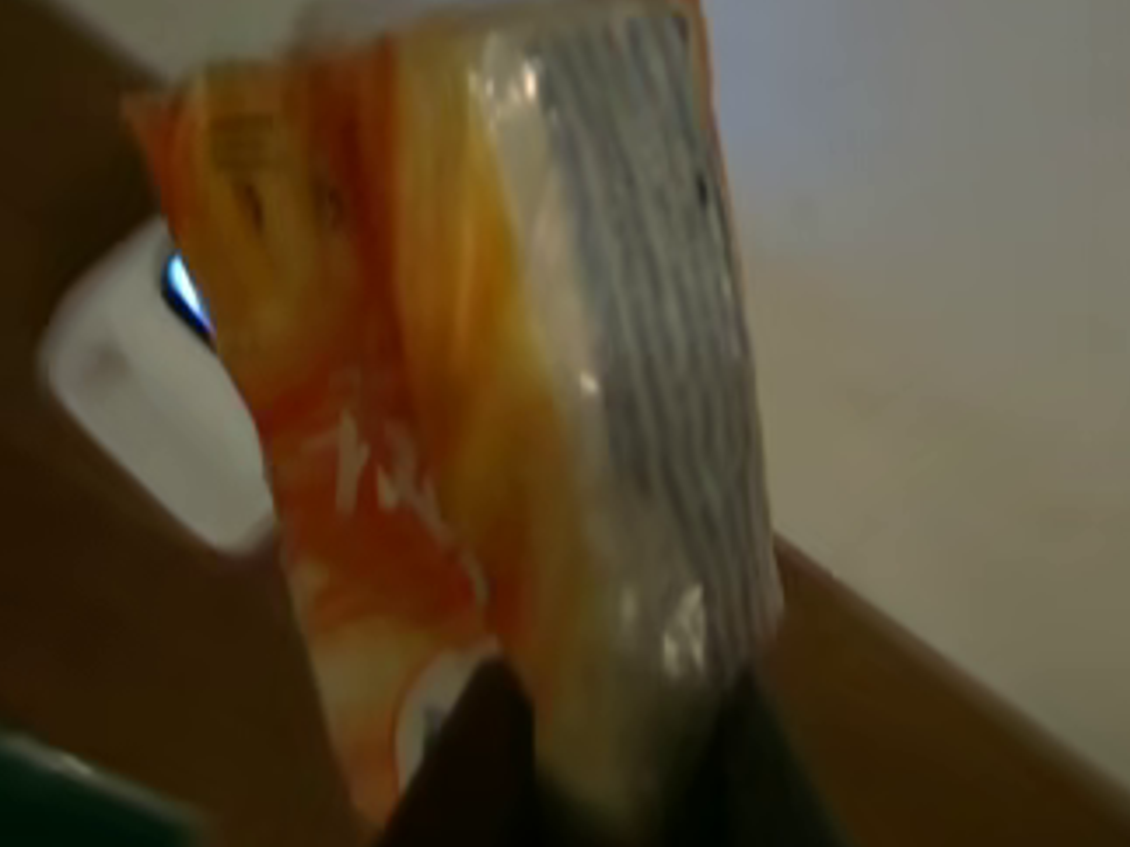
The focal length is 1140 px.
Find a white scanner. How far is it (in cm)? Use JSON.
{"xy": [148, 393], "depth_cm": 40.5}
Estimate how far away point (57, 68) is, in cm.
45.0
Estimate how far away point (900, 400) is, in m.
0.51
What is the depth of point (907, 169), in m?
0.44
